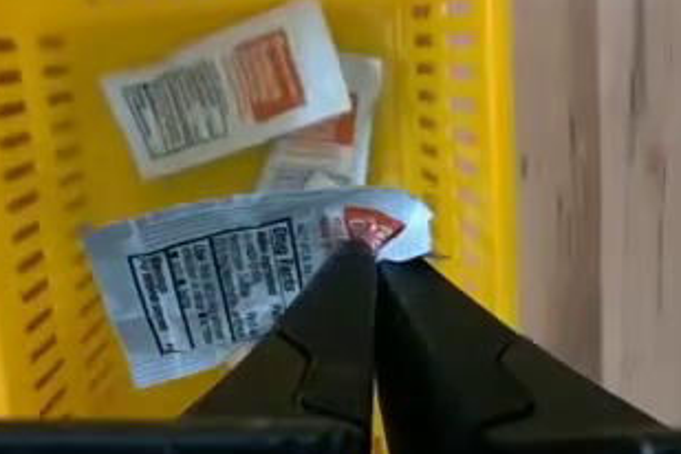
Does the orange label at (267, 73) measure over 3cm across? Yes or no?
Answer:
no
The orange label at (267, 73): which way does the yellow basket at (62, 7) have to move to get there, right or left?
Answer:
right
